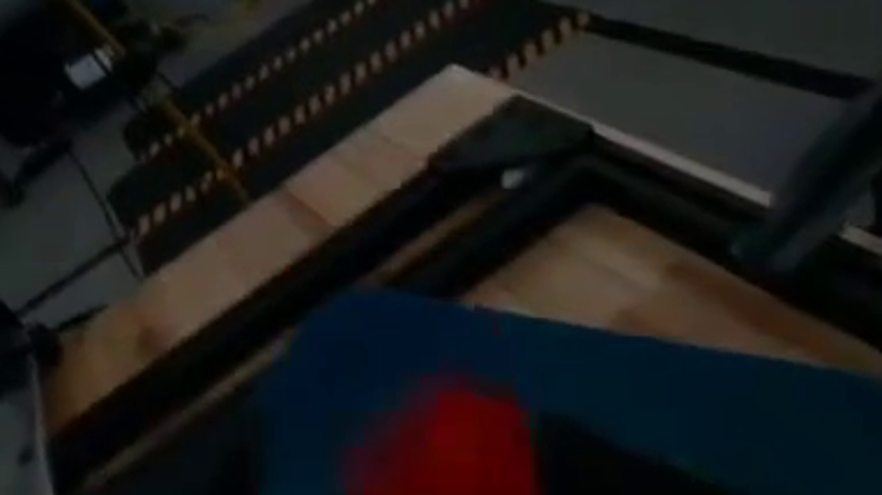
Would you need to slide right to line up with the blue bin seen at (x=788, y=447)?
yes

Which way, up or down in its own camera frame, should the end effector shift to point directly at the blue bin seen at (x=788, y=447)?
down

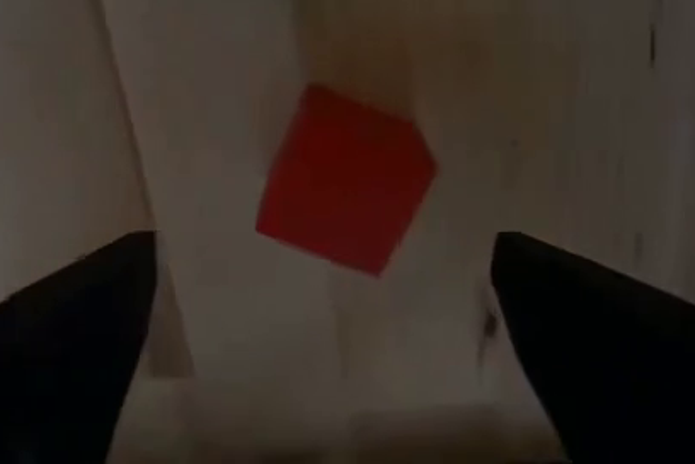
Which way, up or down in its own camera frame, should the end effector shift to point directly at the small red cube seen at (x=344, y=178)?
up

